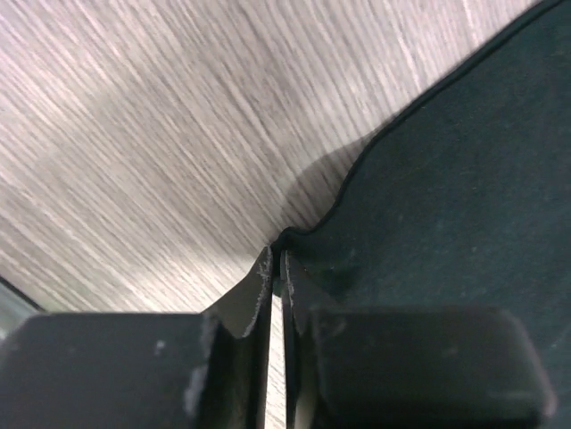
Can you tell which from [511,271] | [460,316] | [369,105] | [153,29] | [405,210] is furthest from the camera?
[511,271]

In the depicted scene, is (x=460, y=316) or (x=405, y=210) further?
(x=405, y=210)

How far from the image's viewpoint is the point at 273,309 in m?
0.159

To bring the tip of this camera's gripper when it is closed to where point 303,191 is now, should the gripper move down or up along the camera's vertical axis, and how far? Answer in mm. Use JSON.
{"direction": "up", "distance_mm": 28}

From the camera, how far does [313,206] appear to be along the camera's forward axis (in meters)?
0.144

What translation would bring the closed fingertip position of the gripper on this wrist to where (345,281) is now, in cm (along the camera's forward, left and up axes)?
(1.0, -3.0, -1.1)

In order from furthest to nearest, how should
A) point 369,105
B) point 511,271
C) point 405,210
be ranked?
point 511,271 → point 405,210 → point 369,105

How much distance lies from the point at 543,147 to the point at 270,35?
12.3 centimetres

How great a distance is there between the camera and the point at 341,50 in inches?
4.73

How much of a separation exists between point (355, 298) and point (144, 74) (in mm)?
126

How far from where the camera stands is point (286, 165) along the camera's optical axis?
13.5 cm

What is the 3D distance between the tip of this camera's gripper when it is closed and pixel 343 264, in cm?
2.9

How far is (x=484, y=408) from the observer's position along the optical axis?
0.096 ft

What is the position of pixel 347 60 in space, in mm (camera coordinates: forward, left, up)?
(122, -21, 54)

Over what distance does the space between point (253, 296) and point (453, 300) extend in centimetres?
12.4

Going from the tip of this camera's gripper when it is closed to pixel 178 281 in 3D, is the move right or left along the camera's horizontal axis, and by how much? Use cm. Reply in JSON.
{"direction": "left", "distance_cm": 4.3}

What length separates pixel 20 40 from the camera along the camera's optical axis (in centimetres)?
10.5

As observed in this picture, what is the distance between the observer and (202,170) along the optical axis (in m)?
0.131

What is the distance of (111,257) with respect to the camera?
0.141 m

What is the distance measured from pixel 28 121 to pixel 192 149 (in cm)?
5.3

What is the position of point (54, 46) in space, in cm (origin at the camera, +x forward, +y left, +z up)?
(10.7, 7.2, 5.3)

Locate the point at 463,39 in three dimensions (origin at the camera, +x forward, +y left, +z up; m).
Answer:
(0.125, -0.064, 0.063)

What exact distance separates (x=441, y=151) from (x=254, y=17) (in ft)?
0.287

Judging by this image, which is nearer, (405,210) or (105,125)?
(105,125)

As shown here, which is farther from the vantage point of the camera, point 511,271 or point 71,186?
point 511,271

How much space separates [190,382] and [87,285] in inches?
5.35

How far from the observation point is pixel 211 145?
0.418ft
